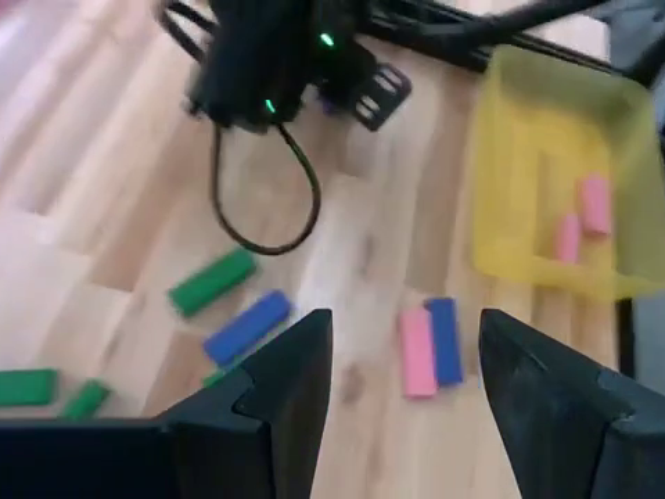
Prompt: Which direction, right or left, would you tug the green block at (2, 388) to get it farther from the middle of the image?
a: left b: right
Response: a

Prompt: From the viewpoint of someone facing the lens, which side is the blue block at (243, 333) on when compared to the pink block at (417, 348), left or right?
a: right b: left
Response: a

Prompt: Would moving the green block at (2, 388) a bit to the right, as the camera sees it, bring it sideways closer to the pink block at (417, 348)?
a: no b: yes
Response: b

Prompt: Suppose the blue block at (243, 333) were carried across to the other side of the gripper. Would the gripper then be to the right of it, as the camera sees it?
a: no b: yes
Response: a

